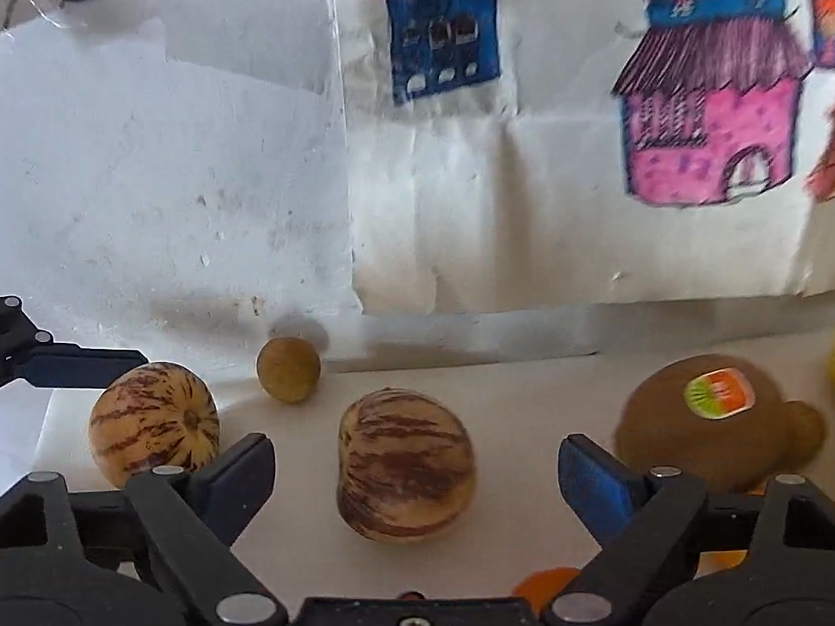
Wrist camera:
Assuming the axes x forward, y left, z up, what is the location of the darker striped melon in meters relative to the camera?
(0.164, 0.002, -0.049)
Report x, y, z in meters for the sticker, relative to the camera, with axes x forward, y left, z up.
(0.162, -0.097, -0.028)
